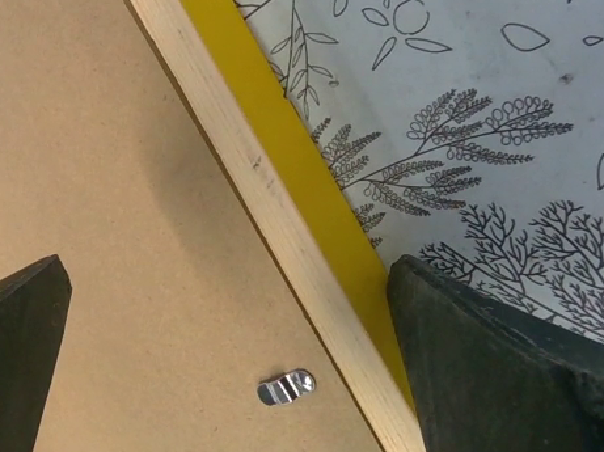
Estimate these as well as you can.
**How far are the tips of the gripper jaws from the small metal clip? No need to be exact.**
The gap is 2 in.

